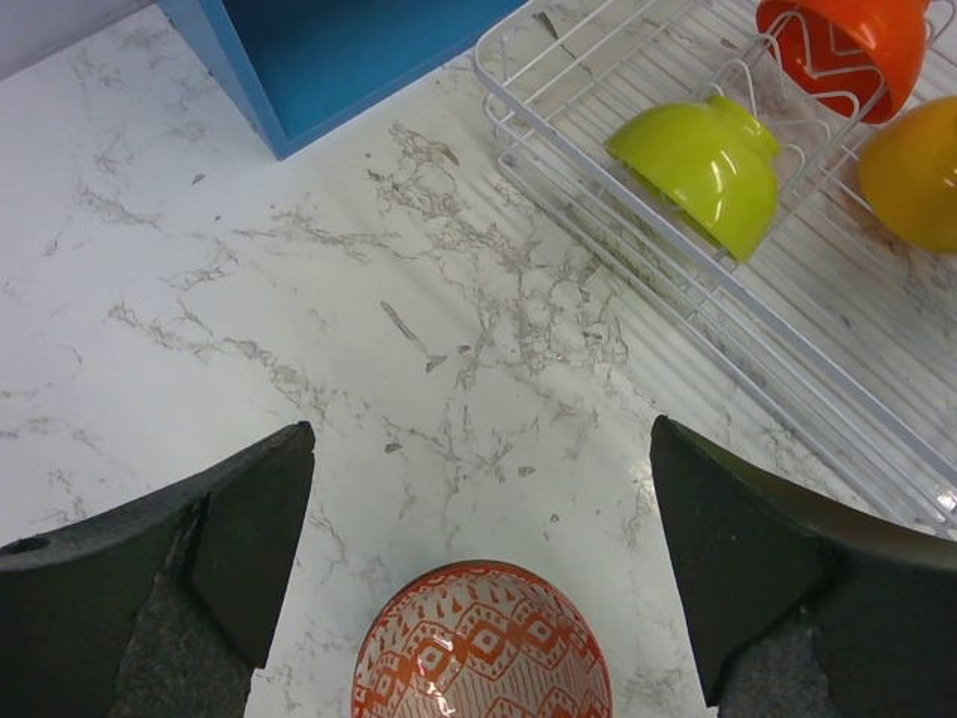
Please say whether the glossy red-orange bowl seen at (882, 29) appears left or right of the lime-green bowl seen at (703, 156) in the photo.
Right
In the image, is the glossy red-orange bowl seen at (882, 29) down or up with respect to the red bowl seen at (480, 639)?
Up
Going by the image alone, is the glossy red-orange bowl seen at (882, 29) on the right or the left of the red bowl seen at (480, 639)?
Right
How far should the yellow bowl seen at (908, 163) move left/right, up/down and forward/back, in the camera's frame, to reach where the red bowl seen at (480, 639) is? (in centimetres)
Left by 27.6 cm; down by 27.5 cm; back by 6.6 cm
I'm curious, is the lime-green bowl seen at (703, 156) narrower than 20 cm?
Yes
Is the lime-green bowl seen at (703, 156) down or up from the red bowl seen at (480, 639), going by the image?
Up
